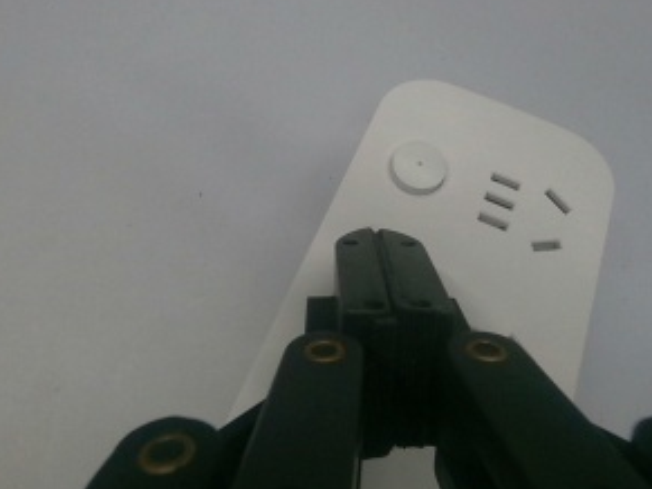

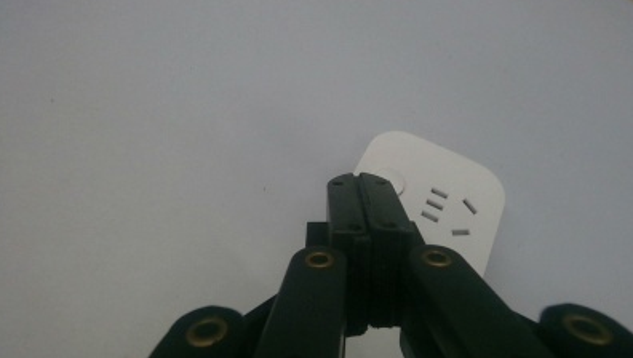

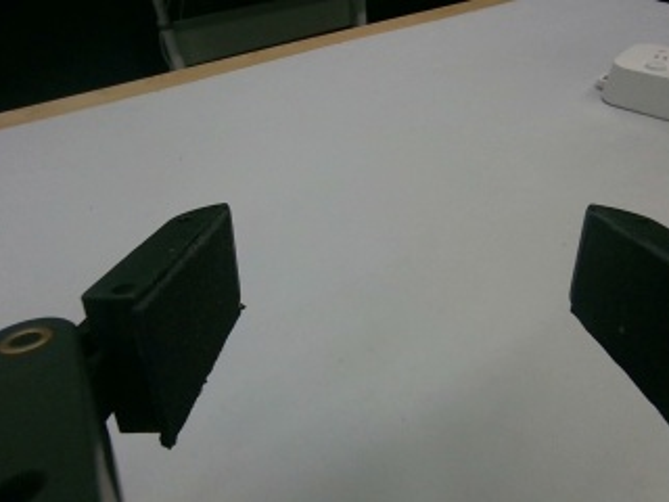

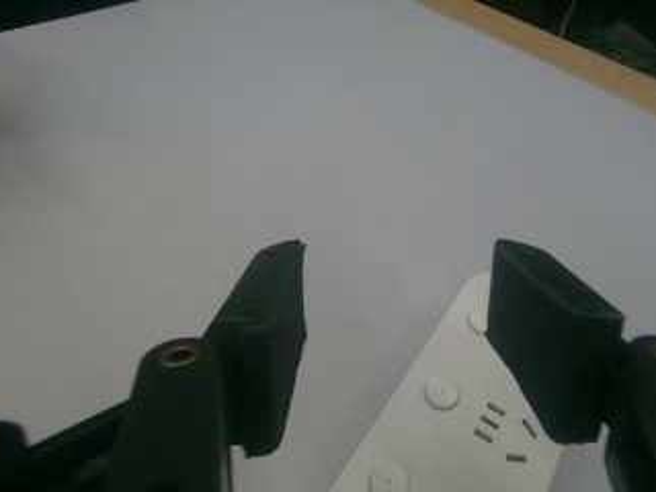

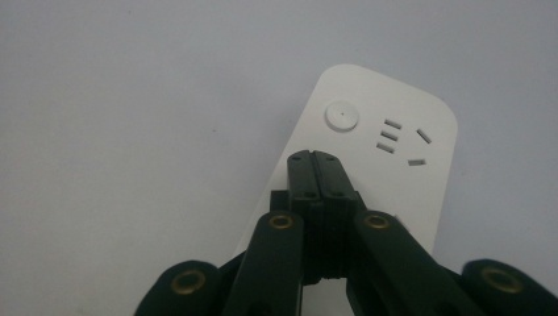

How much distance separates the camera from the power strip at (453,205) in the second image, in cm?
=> Close to 15.3 cm.
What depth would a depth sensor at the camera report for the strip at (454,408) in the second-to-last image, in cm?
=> Approximately 18.1 cm.
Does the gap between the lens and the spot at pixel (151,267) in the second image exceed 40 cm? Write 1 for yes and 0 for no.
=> 0
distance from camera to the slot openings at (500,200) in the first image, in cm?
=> I'd estimate 12.5 cm.
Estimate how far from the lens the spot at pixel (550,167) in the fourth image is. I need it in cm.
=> Maybe 32.6 cm.
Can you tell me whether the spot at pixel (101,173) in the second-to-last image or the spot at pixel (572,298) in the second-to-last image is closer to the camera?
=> The spot at pixel (572,298) in the second-to-last image is closest.
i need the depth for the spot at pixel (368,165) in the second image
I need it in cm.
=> The spot at pixel (368,165) in the second image sits about 16.1 cm away.
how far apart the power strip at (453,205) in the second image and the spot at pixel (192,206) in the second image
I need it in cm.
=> roughly 12.8 cm
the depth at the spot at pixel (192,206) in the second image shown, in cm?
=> Around 18.2 cm.
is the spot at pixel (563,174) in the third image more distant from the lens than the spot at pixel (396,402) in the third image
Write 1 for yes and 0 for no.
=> 1
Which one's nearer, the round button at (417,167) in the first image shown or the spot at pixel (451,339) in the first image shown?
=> Should be the spot at pixel (451,339) in the first image shown.
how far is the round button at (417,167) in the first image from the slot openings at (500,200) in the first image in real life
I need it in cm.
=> 2.3 cm
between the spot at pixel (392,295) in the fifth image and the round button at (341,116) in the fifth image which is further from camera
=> Farther: the round button at (341,116) in the fifth image
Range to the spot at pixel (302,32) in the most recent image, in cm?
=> Somewhere near 18.6 cm.
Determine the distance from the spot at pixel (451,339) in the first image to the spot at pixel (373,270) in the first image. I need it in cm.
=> Roughly 1.8 cm in a straight line.
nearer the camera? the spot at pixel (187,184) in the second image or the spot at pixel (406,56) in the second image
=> Going with the spot at pixel (187,184) in the second image.
